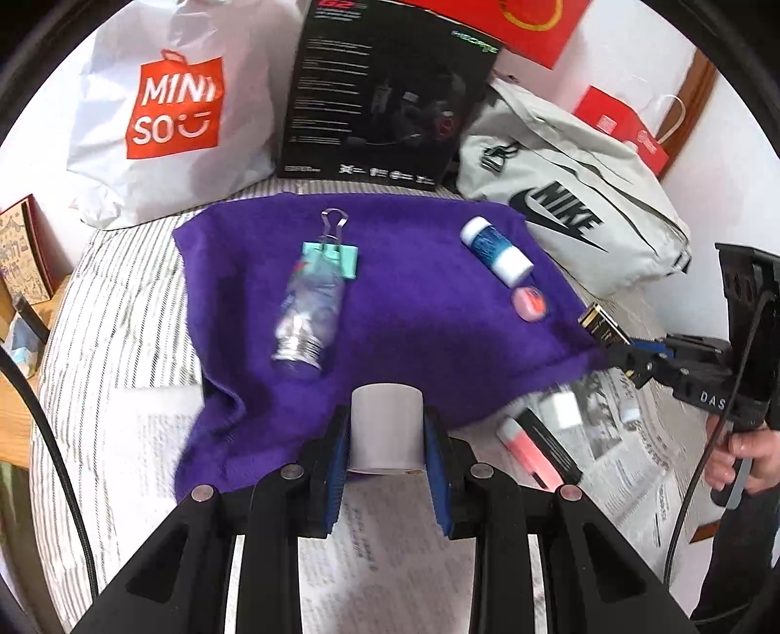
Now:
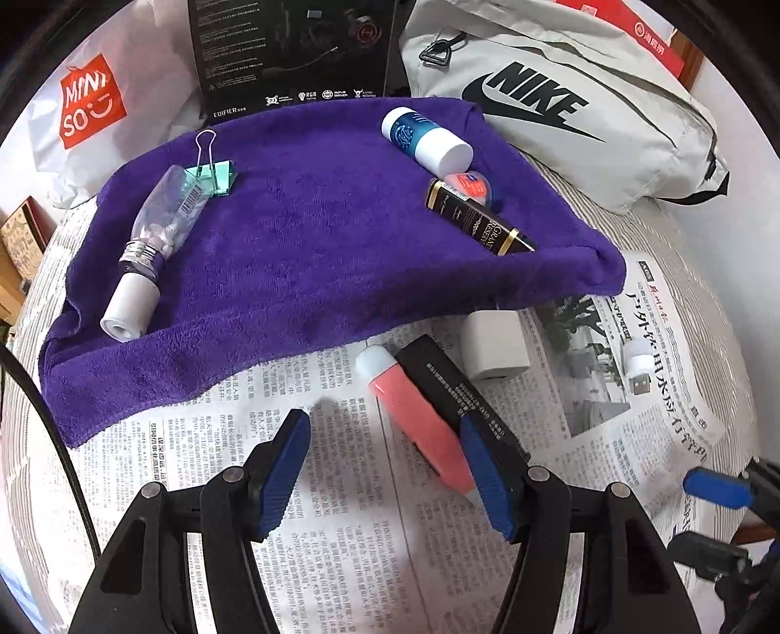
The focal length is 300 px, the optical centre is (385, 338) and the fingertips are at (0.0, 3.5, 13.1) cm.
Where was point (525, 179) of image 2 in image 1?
[561, 290]
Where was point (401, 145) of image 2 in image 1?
[479, 253]
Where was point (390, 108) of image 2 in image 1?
[470, 216]
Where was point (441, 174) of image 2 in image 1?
[512, 287]
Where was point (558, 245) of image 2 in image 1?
[587, 347]
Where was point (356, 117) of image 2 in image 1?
[436, 215]
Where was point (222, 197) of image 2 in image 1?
[349, 283]
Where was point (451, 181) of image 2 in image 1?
[521, 295]
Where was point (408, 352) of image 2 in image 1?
[523, 420]
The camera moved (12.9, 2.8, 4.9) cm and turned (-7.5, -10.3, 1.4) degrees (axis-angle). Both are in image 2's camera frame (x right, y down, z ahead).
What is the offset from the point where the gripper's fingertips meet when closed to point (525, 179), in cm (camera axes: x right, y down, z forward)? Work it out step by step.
Match in image 1: (561, 290)
Lens distortion: too large to triangulate
Depth: about 17.8 cm
Right of the camera: about 10.2 cm
Down from the camera: about -11.6 cm
From the fingertips = (right, down, depth) - fingertips = (10.2, -11.6, 17.8) - (0.0, 3.5, 13.1) = (10.2, -15.1, 4.7) cm
Is that point where the fingertips would close? no
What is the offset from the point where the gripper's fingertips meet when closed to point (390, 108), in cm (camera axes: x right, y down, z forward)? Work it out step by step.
Match in image 1: (470, 216)
Lens distortion: too large to triangulate
Depth: about 21.0 cm
Right of the camera: about 0.5 cm
Down from the camera: about -20.5 cm
From the fingertips = (right, down, depth) - fingertips = (0.5, -20.5, 21.0) - (0.0, 3.5, 13.1) = (0.5, -24.0, 7.9) cm
Is that point where the fingertips would close? no
